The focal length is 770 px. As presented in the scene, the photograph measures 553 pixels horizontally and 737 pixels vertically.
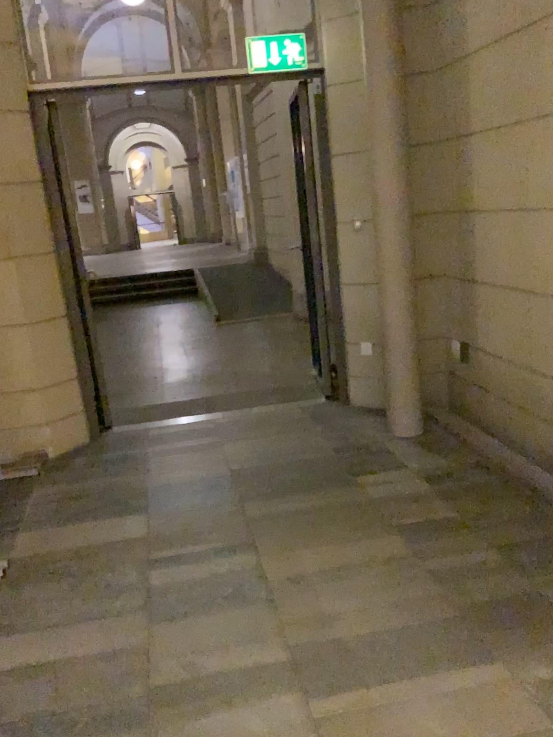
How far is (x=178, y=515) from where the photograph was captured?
362 centimetres

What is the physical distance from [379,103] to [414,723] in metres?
3.44

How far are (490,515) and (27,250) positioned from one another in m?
3.02

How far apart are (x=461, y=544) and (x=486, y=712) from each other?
1031 millimetres

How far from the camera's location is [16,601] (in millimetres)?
2918

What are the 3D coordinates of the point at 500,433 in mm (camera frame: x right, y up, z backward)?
(1251, -362, -4243)

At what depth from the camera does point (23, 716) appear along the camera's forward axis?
2224 mm

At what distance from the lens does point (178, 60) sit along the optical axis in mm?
4853

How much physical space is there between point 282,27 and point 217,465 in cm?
281

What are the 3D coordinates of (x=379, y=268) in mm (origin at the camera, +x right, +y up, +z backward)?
(610, 596, -4570)

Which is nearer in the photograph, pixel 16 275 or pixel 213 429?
pixel 16 275

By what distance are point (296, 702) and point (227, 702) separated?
0.20m

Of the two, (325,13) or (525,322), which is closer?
(525,322)

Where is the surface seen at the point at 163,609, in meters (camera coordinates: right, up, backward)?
(-0.41, -0.87, -2.76)

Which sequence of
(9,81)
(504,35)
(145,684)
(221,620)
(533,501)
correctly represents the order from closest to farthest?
(145,684) < (221,620) < (533,501) < (504,35) < (9,81)

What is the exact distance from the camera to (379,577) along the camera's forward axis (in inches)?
112

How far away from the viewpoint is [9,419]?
456cm

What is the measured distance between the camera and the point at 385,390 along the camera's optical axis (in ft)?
15.8

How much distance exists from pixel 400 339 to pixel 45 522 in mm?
2133

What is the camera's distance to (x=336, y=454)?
13.9 feet

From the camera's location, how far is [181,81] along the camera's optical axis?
4.82 m

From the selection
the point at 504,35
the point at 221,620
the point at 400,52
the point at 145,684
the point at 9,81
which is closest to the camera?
the point at 145,684

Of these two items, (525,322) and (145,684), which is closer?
(145,684)
